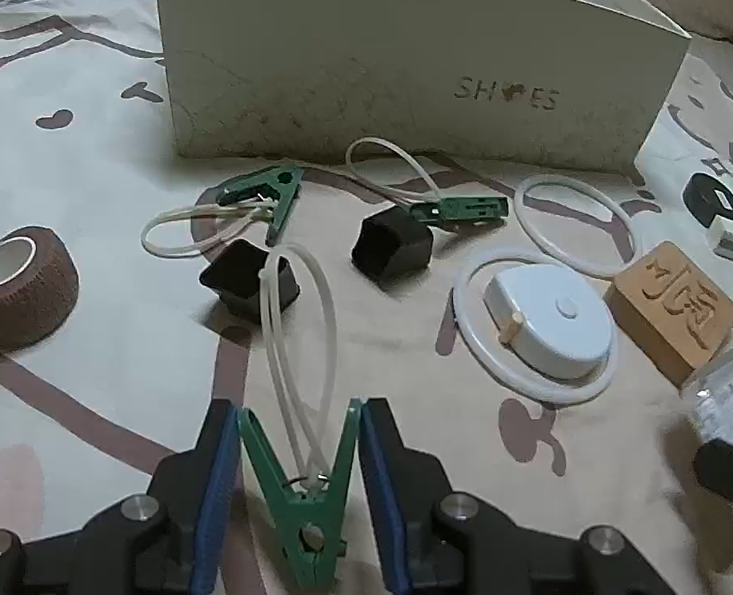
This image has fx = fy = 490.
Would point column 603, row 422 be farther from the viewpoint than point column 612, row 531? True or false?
true
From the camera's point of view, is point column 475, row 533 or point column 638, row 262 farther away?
point column 638, row 262
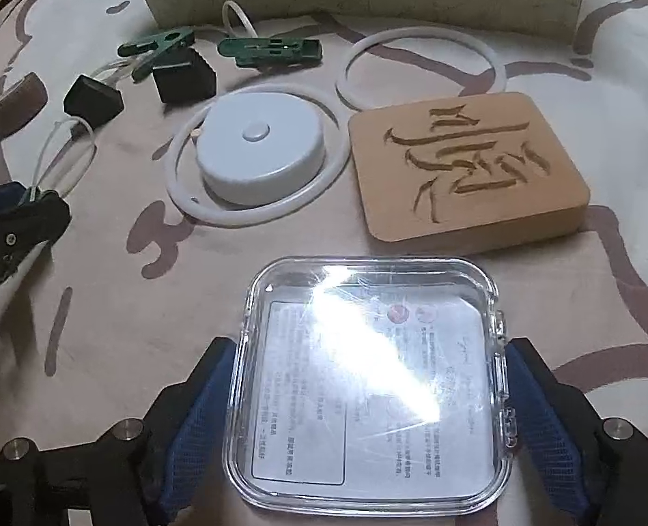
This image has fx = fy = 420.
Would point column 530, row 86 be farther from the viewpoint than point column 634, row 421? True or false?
true
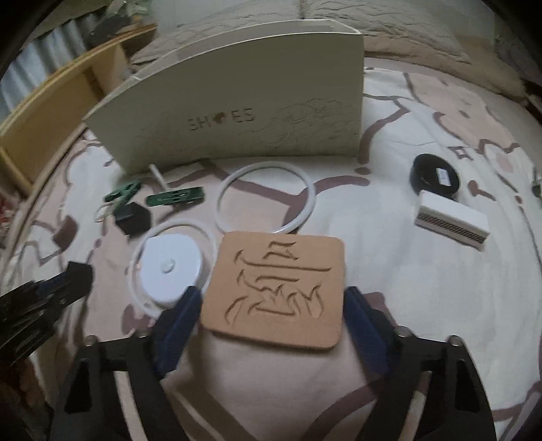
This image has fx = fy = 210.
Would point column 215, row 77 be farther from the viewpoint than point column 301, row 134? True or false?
false
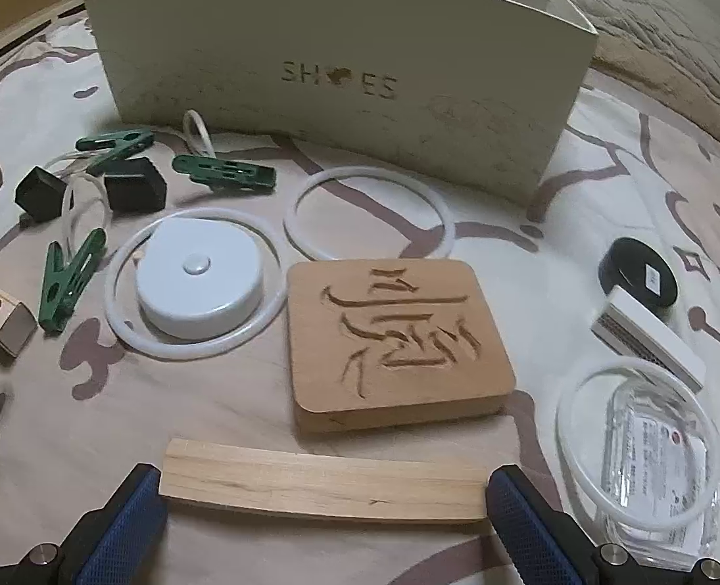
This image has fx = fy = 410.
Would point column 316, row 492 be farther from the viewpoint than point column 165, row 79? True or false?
false
